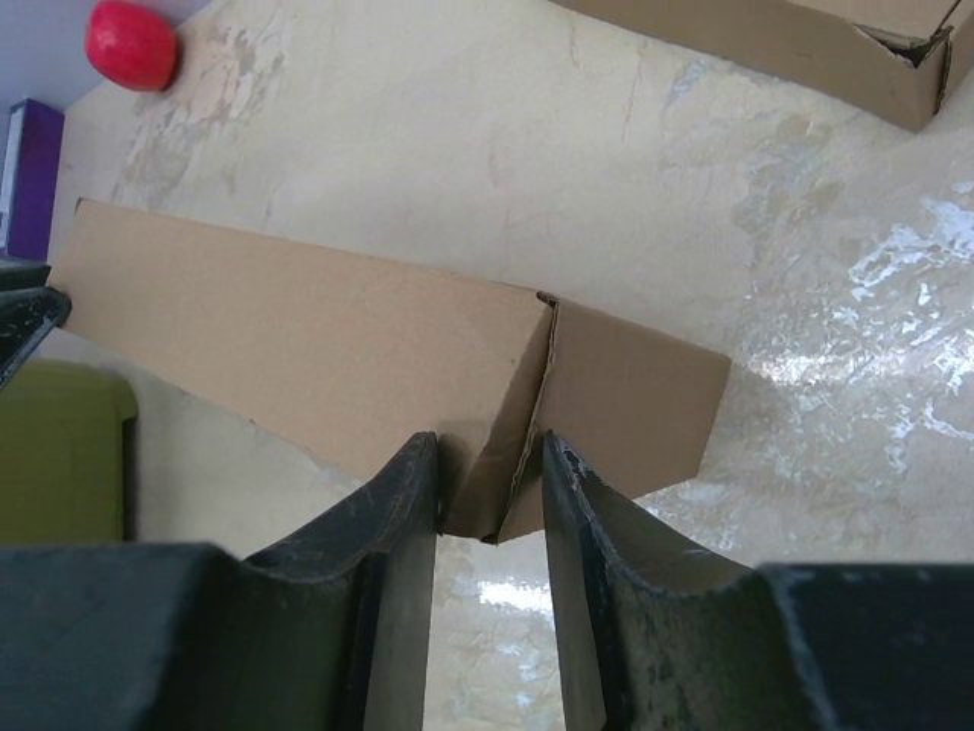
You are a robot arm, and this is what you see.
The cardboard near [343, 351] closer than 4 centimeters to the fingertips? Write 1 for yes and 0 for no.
0
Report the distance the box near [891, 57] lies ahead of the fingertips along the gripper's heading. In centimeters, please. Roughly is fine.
around 14 centimeters
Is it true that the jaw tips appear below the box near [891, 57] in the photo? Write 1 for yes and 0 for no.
1
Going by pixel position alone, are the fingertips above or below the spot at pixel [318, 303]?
below
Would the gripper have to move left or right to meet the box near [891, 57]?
right
